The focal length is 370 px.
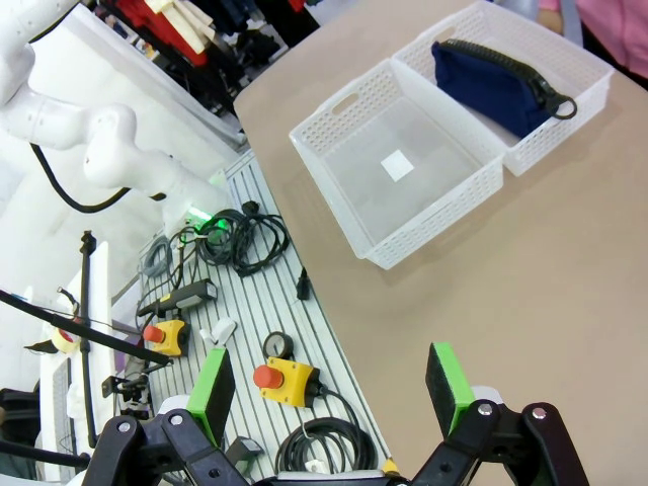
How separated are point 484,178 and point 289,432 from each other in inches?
20.62

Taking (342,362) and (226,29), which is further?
(226,29)

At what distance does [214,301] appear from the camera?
0.836 metres

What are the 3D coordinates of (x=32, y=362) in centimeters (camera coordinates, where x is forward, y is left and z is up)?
(160.5, 171.4, -66.5)

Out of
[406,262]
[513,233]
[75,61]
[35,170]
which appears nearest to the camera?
[513,233]

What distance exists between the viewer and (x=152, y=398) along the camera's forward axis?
82.1 cm

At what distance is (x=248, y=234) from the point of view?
0.850 meters

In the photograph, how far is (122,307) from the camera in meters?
1.589

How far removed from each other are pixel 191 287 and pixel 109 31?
1.597 metres

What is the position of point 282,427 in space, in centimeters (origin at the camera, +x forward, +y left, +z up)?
(61.5, 7.5, -32.4)

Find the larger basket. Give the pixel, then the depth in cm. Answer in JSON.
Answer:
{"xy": [334, 122], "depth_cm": 59.8}

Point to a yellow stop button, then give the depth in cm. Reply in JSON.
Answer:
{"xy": [285, 383], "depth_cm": 58.3}

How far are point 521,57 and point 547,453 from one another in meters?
0.624

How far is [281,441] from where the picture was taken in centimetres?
60.1

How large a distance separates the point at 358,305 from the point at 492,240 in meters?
0.192

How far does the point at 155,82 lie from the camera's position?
179.1 centimetres

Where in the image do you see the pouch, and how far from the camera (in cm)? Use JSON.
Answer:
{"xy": [491, 76], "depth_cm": 42.4}

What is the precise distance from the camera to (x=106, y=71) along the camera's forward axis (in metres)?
1.431

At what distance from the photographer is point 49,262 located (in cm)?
166.3

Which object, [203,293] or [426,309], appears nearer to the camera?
[426,309]
